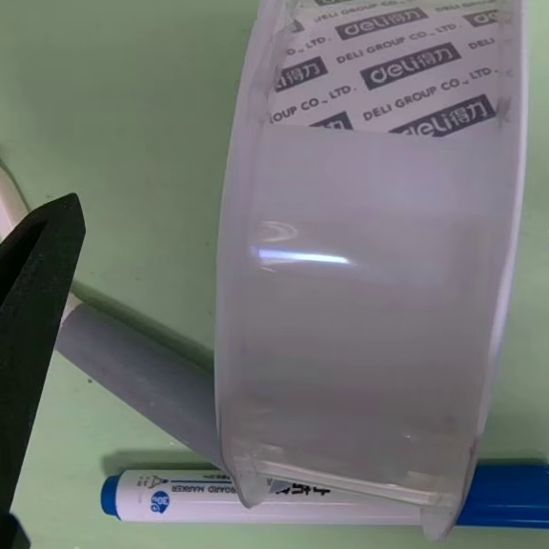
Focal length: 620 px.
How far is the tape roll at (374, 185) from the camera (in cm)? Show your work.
Actual span: about 3.6 cm
Opposite edges: (221, 210), (514, 246)
Span in pixels = sqrt((514 - 221)^2 + (246 - 210)^2) = 295 px
Distance from the camera = focal length * actual span / span in pixels = 620 * 3.6 / 295 = 7.6 cm
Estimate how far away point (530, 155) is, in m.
0.162
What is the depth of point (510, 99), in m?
0.075
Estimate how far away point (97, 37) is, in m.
0.177
